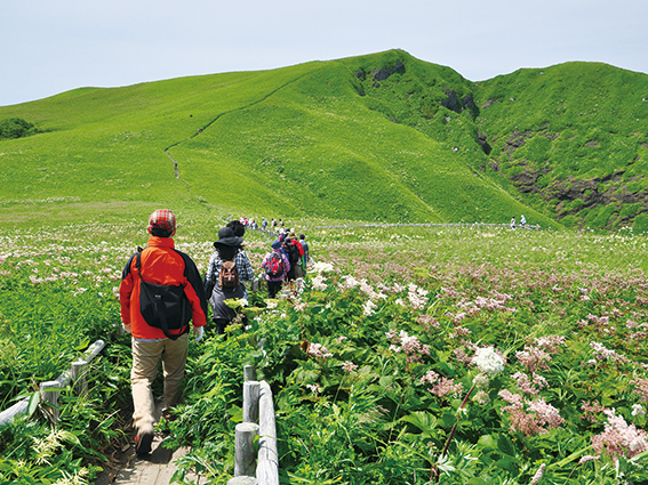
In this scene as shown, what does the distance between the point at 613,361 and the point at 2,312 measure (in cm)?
896

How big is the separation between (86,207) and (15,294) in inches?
1538

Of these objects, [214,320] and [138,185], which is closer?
[214,320]

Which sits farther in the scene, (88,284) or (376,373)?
(88,284)

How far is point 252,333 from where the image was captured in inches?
226

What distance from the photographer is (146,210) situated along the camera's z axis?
3946cm

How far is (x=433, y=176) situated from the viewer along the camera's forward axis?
7854cm

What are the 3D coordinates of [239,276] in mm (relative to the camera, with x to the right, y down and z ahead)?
(-1629, 664, 7629)

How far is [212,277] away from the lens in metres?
7.66

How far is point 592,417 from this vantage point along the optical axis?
147 inches

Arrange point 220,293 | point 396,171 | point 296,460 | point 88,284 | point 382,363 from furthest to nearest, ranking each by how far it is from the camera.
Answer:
point 396,171, point 88,284, point 220,293, point 382,363, point 296,460

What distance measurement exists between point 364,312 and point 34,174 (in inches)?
2494

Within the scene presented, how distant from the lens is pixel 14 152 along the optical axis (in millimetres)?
62937

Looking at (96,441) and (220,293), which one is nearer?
(96,441)

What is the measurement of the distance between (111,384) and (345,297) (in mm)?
3817

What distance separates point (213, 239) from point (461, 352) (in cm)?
2258

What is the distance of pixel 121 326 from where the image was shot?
7.41 meters

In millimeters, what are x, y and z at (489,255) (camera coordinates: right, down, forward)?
(8262, 624, 19065)

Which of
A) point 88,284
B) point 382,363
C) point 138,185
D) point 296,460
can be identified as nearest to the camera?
point 296,460

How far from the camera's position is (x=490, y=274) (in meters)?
12.8

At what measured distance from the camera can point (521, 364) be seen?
4.49 metres

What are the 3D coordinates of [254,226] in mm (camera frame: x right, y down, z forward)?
(-6078, -1407, 34516)

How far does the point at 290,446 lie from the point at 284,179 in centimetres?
6843
